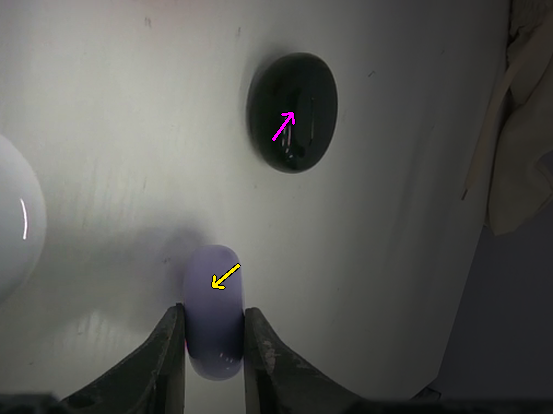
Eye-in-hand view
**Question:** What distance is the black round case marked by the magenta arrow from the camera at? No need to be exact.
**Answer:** That's 17 cm.

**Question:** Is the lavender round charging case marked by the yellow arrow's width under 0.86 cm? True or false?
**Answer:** false

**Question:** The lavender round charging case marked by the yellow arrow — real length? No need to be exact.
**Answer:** I make the lavender round charging case marked by the yellow arrow about 5 cm.

